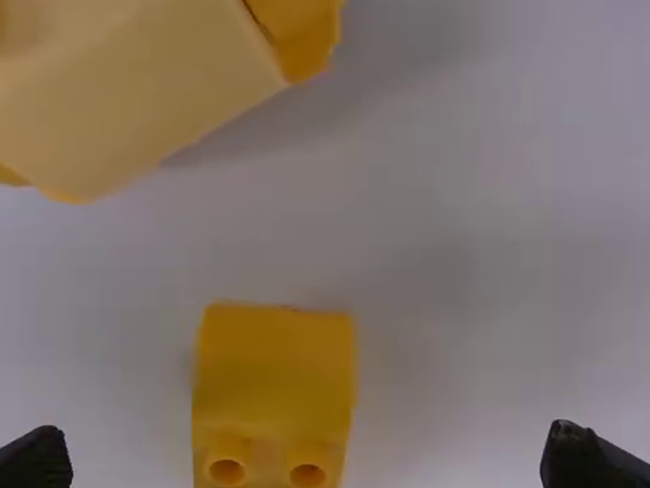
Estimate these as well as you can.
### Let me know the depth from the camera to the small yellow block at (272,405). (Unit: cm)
Approximately 8.9 cm.

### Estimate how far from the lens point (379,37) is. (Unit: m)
I'd estimate 0.083 m.

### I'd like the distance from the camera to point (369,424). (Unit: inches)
Roughly 4.7 in.

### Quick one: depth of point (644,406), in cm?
Looks like 12.1 cm.

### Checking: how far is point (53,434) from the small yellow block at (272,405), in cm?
I get 4.1 cm.

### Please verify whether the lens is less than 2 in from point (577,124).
no

